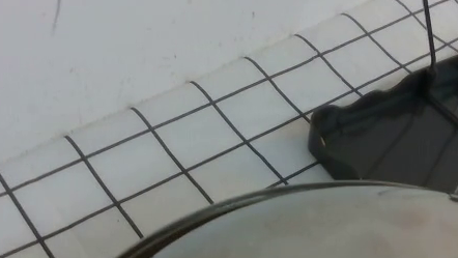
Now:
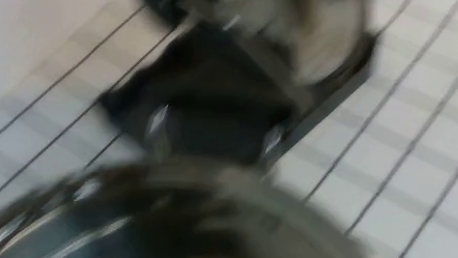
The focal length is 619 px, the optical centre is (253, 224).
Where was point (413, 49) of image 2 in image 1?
out of view
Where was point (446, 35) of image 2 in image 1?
out of view
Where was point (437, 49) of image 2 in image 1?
out of view
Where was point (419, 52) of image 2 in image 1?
out of view
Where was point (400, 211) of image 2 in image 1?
out of view
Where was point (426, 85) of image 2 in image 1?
out of view
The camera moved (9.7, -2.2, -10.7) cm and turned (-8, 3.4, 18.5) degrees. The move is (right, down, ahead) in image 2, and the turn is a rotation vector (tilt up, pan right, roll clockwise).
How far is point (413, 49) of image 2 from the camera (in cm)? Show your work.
Match in image 1: out of view, so can't triangulate
Depth by eye ≈ 53.3 cm
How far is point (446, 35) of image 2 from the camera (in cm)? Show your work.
Match in image 1: out of view, so can't triangulate
Depth by eye ≈ 53.9 cm
